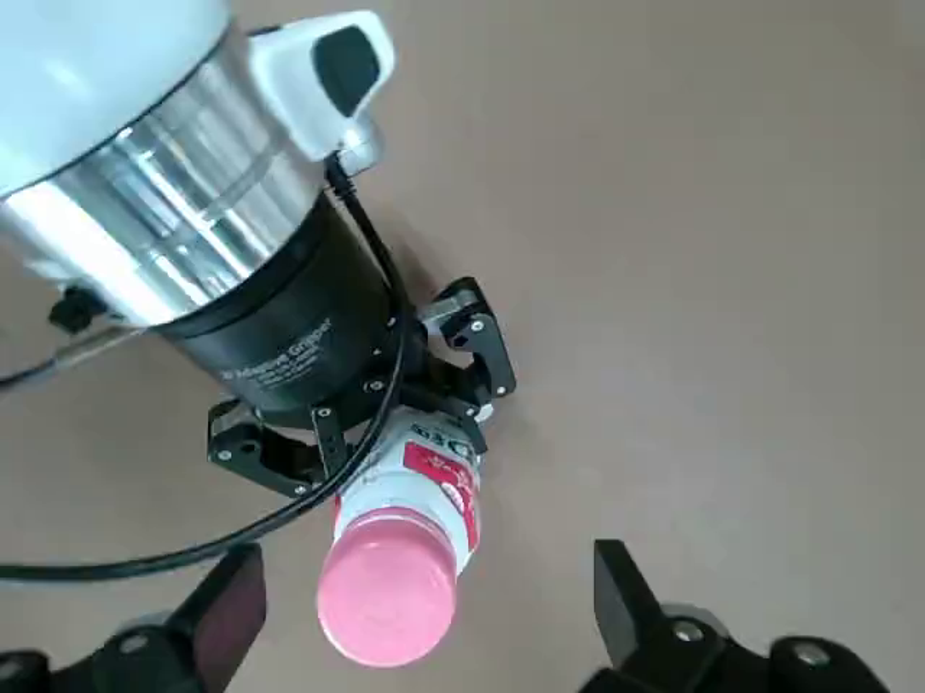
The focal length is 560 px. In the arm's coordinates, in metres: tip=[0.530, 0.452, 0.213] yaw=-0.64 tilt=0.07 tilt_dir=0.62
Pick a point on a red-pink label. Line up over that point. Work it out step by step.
Red-pink label: pixel (451, 475)
Going straight down, the gripper lands at: (438, 498)
Error right in the image ≈ 0.004 m
Error up in the image ≈ 0.001 m
Image right, in the arm's axes = (cos(yaw), sin(yaw)) = (cos(-0.64), sin(-0.64)) = (0.802, -0.597)
Image up, in the arm's axes = (-sin(yaw), cos(yaw)) = (0.597, 0.802)
Move = error right * image right + error up * image up = 0.004 * (0.802, -0.597) + 0.001 * (0.597, 0.802) = (0.004, -0.002) m
Goal = tip + move = (0.530, 0.452) + (0.004, -0.002) = (0.534, 0.450) m
Length of the move = sqrt(0.004^2 + (-0.002)^2) = 0.004 m
Lined up to begin with (within 0.02 m)? 0.004 < 0.02, so yes
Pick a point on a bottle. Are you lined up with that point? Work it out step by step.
Bottle: pixel (406, 526)
Going straight down, the gripper lands at: (438, 498)
Error right in the image ≈ -0.010 m
Error up in the image ≈ -0.002 m
Image right, in the arm's axes = (cos(yaw), sin(yaw)) = (cos(-0.64), sin(-0.64)) = (0.802, -0.597)
Image up, in the arm's axes = (-sin(yaw), cos(yaw)) = (0.597, 0.802)
Move = error right * image right + error up * image up = -0.010 * (0.802, -0.597) + (-0.002) * (0.597, 0.802) = (-0.009, 0.004) m
Goal = tip + move = (0.530, 0.452) + (-0.009, 0.004) = (0.521, 0.456) m
Length of the move = sqrt((-0.009)^2 + 0.004^2) = 0.010 m
Lined up (within 0.02 m)? 0.010 < 0.02, so yes
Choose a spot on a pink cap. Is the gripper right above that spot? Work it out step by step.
Pink cap: pixel (386, 585)
Going straight down, the gripper lands at: (438, 498)
Error right in the image ≈ -0.014 m
Error up in the image ≈ -0.016 m
Image right, in the arm's axes = (cos(yaw), sin(yaw)) = (cos(-0.64), sin(-0.64)) = (0.802, -0.597)
Image up, in the arm's axes = (-sin(yaw), cos(yaw)) = (0.597, 0.802)
Move = error right * image right + error up * image up = -0.014 * (0.802, -0.597) + (-0.016) * (0.597, 0.802) = (-0.021, -0.004) m
Goal = tip + move = (0.530, 0.452) + (-0.021, -0.004) = (0.509, 0.448) m
Length of the move = sqrt((-0.021)^2 + (-0.004)^2) = 0.021 m
Lined up (within 0.02 m)? 0.021 >= 0.02, so no
